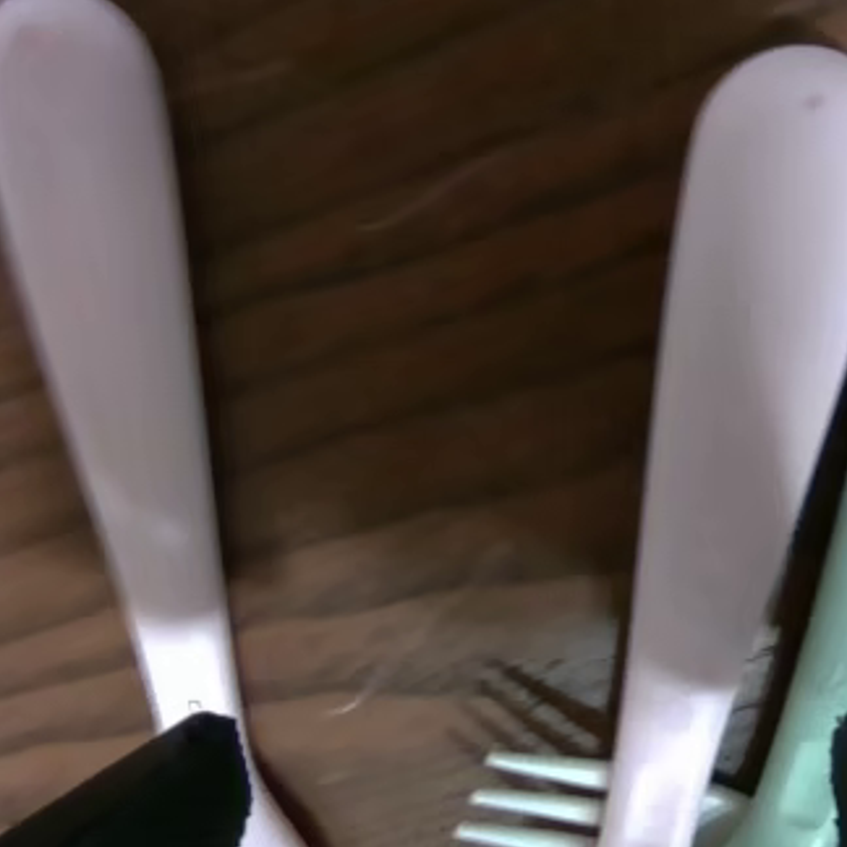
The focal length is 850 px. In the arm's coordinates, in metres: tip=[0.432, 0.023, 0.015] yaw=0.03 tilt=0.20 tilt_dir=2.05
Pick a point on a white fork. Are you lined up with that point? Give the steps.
White fork: pixel (61, 71)
Where the gripper would land: (536, 658)
Error right in the image: about -0.055 m
Error up in the image: about 0.075 m
Image right, in the arm's axes = (cos(yaw), sin(yaw)) = (cos(0.03), sin(0.03)) = (1.000, 0.030)
Image up, in the arm's axes = (-sin(yaw), cos(yaw)) = (-0.030, 1.000)
Move = error right * image right + error up * image up = -0.055 * (1.000, 0.030) + 0.075 * (-0.030, 1.000) = (-0.057, 0.073) m
Goal = tip + move = (0.432, 0.023) + (-0.057, 0.073) = (0.375, 0.096) m
Length of the move = sqrt((-0.057)^2 + 0.073^2) = 0.093 m
Lined up (within 0.02 m)? 0.093 >= 0.02, so no
